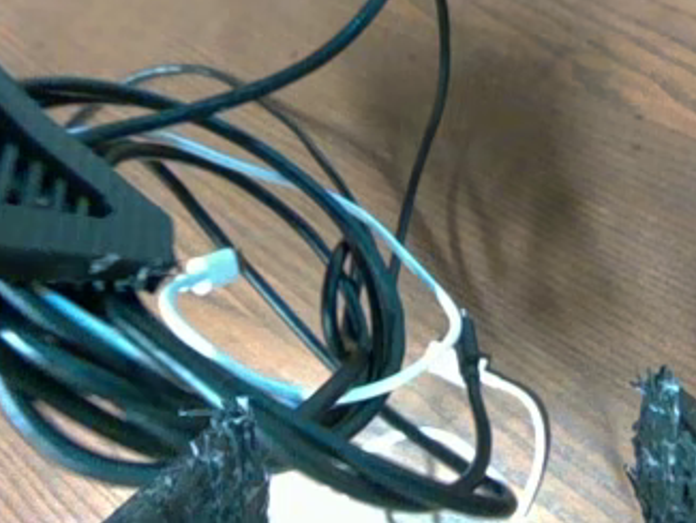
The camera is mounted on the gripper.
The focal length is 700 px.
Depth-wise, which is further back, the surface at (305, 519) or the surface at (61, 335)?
the surface at (305, 519)
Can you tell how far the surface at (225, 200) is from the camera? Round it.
15 inches
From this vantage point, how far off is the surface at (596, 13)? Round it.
13 inches
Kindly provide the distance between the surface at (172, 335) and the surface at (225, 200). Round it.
10 inches
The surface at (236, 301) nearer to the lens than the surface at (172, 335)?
no
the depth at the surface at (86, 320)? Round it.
5 inches
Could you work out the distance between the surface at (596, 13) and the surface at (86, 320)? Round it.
12 inches
